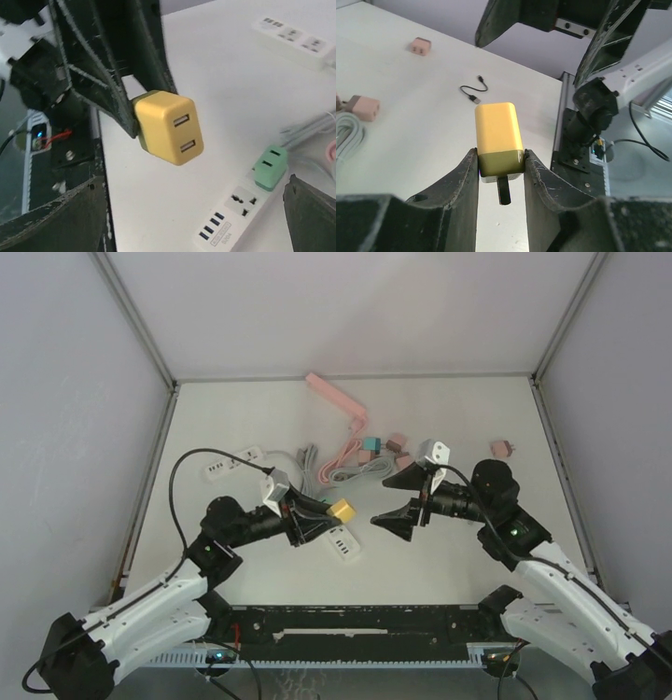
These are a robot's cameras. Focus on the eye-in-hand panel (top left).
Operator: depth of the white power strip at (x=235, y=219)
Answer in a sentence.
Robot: Seen from the camera, the white power strip at (x=235, y=219) lies at a depth of 383 millimeters.
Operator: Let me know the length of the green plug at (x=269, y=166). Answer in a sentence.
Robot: The longest side of the green plug at (x=269, y=166) is approximately 57 millimeters.
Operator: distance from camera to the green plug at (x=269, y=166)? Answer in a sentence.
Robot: Seen from the camera, the green plug at (x=269, y=166) lies at a depth of 372 millimeters.
